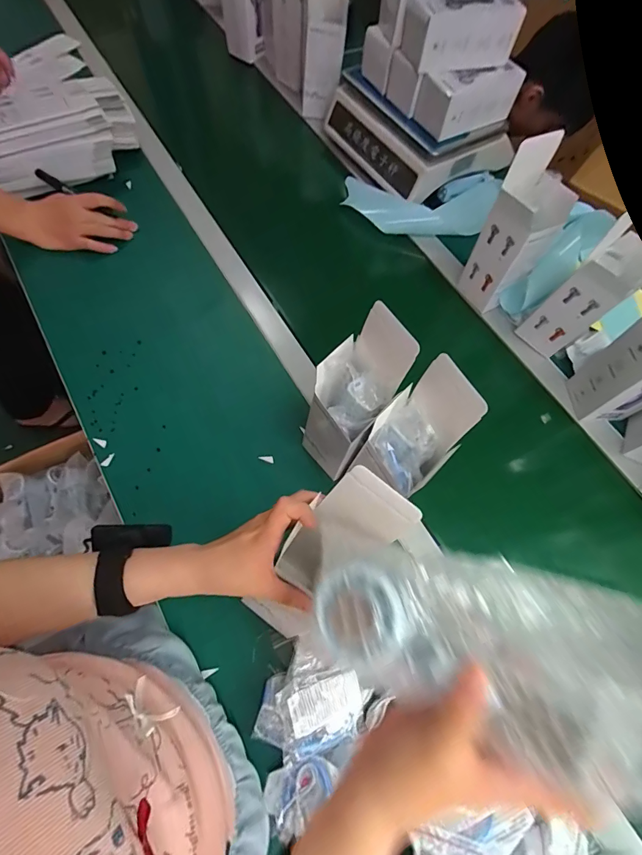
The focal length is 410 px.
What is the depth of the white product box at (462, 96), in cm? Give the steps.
Edge pixels: (414, 110), (518, 93)
True size: about 18.2 cm
Size in the image = sqrt((518 - 414)^2 + (110 - 93)^2) = 105 px
Distance from the camera = focal length * true size / size in the image = 410 * 18.2 / 105 = 71.1 cm
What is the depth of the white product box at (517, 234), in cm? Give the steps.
Edge pixels: (561, 131), (478, 313)
True size: about 30.0 cm
Size in the image = sqrt((561 - 478)^2 + (313 - 131)^2) = 200 px
Distance from the camera = focal length * true size / size in the image = 410 * 30.0 / 200 = 61.5 cm
